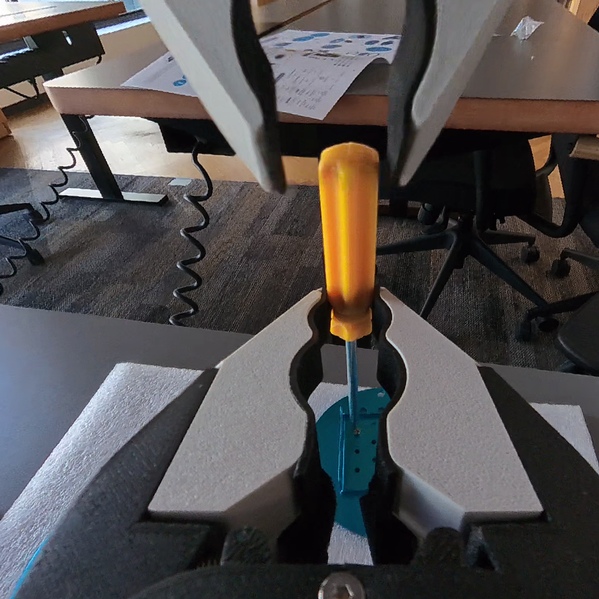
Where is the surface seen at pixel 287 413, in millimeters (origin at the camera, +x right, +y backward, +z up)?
(-2, -82, -25)

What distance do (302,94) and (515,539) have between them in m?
0.487

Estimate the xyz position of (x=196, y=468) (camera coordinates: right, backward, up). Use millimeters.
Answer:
(-18, -73, -32)

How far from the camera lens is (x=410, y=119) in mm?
82

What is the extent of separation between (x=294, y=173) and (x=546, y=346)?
60.97 inches

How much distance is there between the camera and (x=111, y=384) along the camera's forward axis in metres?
0.254

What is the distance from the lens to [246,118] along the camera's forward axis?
82 mm

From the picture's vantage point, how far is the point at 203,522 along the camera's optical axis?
0.208ft

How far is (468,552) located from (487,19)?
9.3 centimetres

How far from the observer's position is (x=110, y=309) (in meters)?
1.467

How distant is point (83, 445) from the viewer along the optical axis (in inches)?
8.80

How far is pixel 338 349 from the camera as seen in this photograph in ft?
0.826

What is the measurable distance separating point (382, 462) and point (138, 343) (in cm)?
24.8

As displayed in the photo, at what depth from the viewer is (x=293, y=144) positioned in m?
0.525

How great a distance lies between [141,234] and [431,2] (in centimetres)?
192.5

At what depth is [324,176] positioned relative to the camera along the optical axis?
0.334ft

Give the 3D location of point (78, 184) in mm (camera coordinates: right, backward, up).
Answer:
(-1154, -2339, 603)
